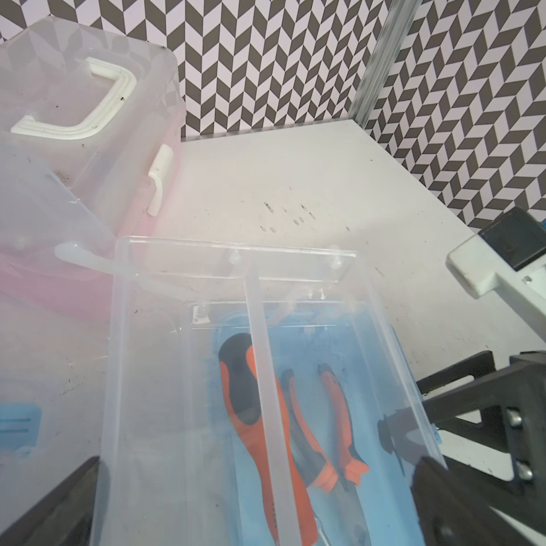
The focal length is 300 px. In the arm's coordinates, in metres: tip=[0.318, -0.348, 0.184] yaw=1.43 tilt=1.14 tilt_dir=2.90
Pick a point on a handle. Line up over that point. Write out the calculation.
Handle: at (102, 69)
Spot straight below the gripper: (192, 504)
Gap right in the image ≈ -0.123 m
Gap up in the image ≈ 0.299 m
Image right, in the arm's axes = (cos(yaw), sin(yaw)) = (cos(1.43), sin(1.43)) = (0.140, 0.990)
Image up, in the arm's axes = (-sin(yaw), cos(yaw)) = (-0.990, 0.140)
Move = gap right · image right + gap up · image up = -0.123 · (0.140, 0.990) + 0.299 · (-0.990, 0.140) = (-0.313, -0.080) m
New position = tip + move = (0.318, -0.348) + (-0.313, -0.080) = (0.005, -0.428) m
Length of the move = √((-0.313)² + (-0.080)²) = 0.323 m
Already lined up (within 0.02 m)? 0.323 ≥ 0.02, so no
